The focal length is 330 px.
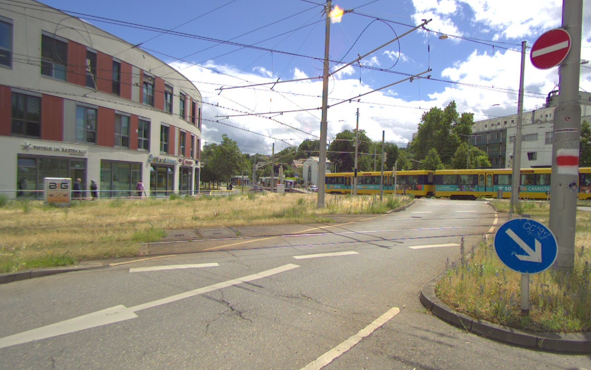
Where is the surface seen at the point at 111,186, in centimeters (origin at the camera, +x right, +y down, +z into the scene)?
(-1495, 11, 2641)

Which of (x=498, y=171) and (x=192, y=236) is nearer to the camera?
(x=192, y=236)

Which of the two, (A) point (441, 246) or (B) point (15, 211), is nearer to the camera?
(A) point (441, 246)

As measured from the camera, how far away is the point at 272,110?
18.4m

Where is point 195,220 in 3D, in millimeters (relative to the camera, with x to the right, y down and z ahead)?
(-3451, 1185, 11303)

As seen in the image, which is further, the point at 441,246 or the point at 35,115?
the point at 35,115

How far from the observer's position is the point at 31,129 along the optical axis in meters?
21.0

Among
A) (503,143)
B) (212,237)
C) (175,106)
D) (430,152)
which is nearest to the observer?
(212,237)

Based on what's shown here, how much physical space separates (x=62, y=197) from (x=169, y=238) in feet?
39.6

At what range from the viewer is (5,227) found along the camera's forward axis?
29.8ft

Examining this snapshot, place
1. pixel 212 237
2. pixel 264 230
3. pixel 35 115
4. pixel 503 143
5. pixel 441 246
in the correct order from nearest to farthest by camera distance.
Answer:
pixel 441 246, pixel 212 237, pixel 264 230, pixel 35 115, pixel 503 143

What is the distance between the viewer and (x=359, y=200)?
18.3 m

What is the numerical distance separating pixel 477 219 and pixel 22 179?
28942 mm

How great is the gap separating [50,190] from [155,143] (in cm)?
1559

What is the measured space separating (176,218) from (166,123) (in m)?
23.4

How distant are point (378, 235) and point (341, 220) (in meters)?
3.29

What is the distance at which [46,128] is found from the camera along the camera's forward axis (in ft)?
71.3

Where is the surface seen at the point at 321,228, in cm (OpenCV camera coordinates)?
(79, 128, 1015)

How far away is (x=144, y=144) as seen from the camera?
2972 centimetres

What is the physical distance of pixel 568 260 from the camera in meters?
5.54

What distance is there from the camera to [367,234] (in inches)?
369

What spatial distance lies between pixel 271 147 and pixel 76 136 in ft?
89.1

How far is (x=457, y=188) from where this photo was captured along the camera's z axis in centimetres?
3879
